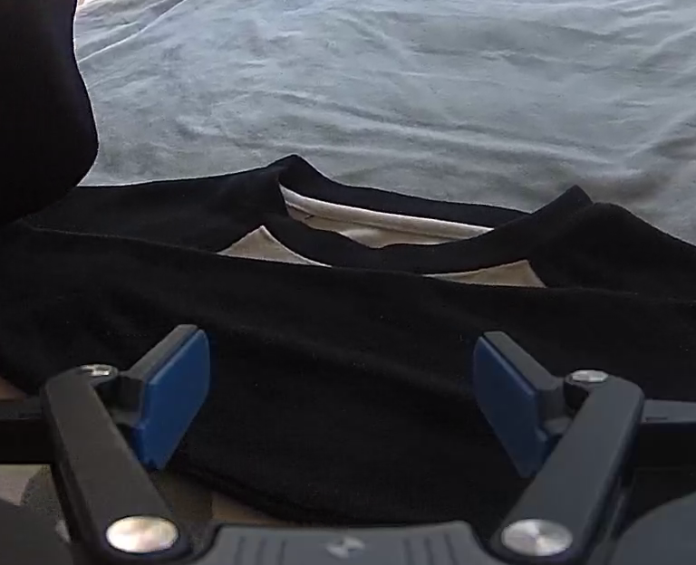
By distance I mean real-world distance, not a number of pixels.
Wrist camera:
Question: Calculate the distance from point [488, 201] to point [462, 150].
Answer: 5.0 cm

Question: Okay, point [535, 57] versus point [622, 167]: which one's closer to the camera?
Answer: point [622, 167]

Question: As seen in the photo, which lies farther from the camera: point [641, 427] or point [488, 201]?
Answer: point [488, 201]

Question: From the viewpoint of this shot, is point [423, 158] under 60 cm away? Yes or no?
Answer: yes

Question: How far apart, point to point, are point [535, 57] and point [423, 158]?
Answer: 17.0 cm

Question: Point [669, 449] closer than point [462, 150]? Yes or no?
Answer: yes

